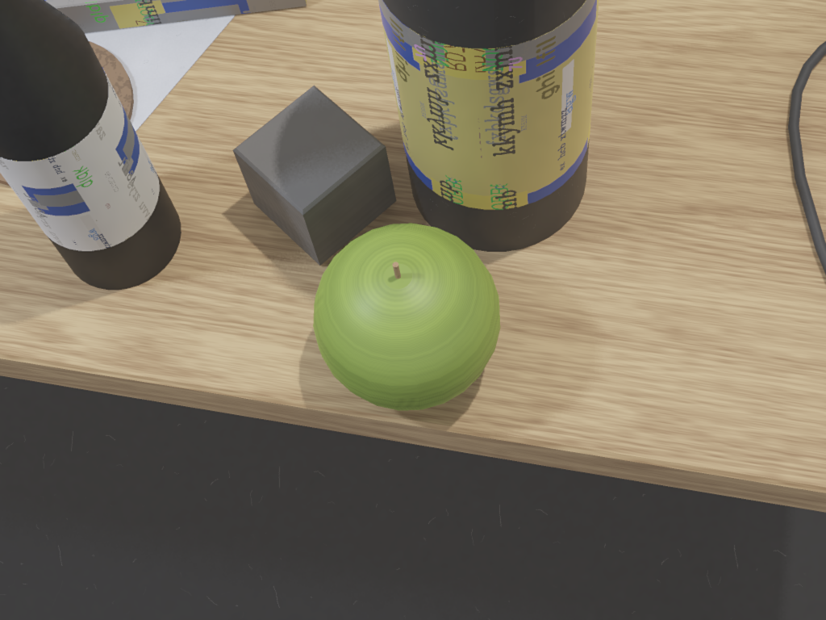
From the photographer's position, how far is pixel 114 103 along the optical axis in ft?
1.669

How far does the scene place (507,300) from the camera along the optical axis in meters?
0.571

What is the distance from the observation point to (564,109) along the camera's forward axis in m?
0.497

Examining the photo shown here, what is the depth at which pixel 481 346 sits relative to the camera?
50.7 centimetres

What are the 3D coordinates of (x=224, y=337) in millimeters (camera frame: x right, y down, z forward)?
(-90, 13, 577)

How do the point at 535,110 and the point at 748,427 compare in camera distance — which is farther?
the point at 748,427

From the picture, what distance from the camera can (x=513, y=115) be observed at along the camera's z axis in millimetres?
484

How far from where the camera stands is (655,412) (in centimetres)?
54.0

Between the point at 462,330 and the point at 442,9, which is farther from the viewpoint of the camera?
the point at 462,330

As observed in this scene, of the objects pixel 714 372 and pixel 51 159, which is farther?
pixel 714 372

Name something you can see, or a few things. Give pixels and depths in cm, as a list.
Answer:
- cube (317, 173): 55.2 cm

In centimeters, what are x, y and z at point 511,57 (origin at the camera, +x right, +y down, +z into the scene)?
(3.7, -9.5, 45.1)

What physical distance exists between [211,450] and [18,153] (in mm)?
867

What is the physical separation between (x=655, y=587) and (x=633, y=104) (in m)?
0.724

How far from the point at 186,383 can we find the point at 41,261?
0.349 feet

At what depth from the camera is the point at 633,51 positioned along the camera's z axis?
629mm

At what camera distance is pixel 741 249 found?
572mm

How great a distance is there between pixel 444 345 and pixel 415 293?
0.024 m
